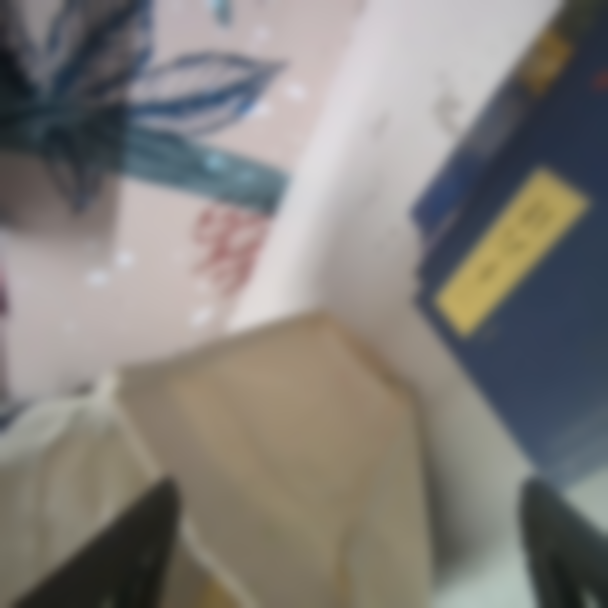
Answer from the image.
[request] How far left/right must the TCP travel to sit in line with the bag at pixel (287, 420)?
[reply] 3.9 centimeters to the left
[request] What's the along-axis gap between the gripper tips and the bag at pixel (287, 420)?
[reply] 9.3 centimeters
